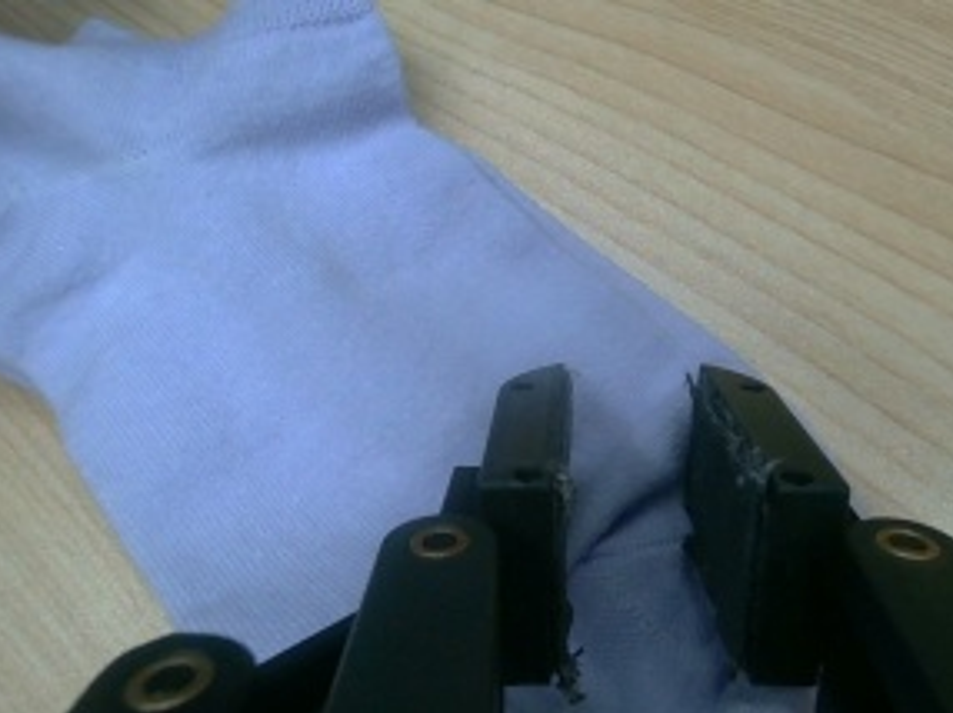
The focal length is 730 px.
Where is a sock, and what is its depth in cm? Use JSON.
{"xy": [178, 228], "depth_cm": 12.0}
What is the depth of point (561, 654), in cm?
7.9
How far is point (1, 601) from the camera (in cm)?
11.4
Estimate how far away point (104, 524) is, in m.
0.113
